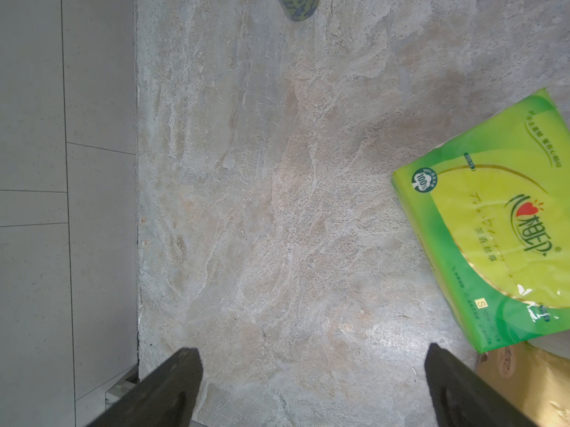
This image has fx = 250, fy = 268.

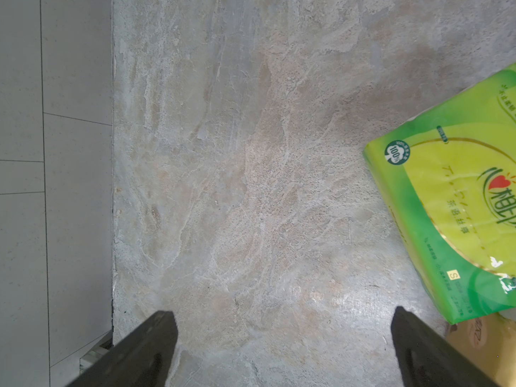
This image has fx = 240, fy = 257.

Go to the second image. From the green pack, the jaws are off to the left as seen in the photo.
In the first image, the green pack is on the right.
